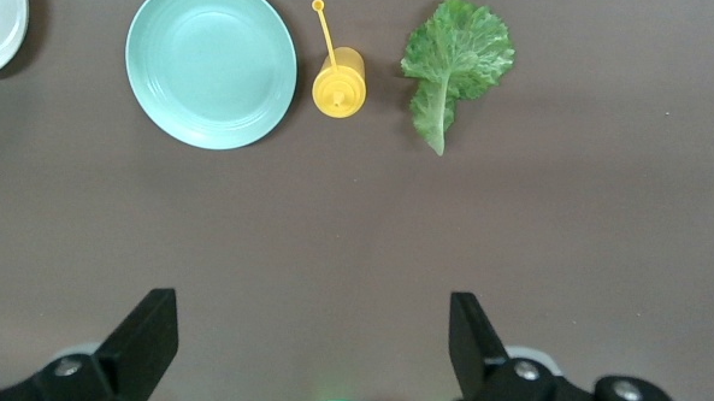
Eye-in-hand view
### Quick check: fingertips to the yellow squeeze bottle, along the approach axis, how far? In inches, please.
About 9.9 inches.

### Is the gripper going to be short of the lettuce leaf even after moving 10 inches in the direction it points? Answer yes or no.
Yes.

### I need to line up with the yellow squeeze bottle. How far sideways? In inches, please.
Right 0.2 inches.

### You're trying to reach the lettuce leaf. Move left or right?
Right.

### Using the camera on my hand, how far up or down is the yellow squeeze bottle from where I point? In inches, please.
Up 2.9 inches.

